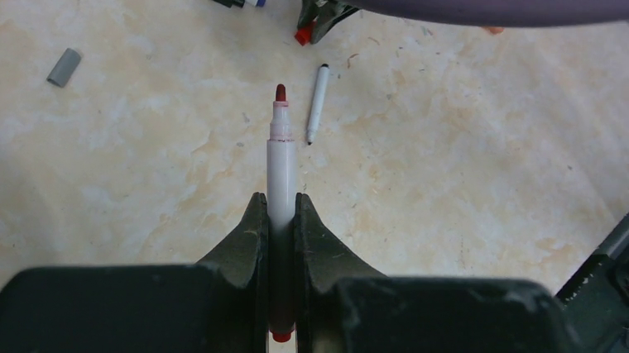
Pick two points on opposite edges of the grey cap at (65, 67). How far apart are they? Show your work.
True span ≈ 3.3 cm
Endpoints: (54, 84), (76, 51)
Span in pixels = √((76 − 54)² + (84 − 51)²) = 40 px
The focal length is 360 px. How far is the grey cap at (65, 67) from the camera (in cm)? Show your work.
Distance = focal length × true span ÷ span in pixels = 360 × 3.3 ÷ 40 = 29.7 cm
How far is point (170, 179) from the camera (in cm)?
28.8
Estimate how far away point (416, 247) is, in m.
0.335
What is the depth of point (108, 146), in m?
0.281
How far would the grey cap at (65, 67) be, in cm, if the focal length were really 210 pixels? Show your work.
Distance = focal length × true span ÷ span in pixels = 210 × 3.3 ÷ 40 = 17.3 cm
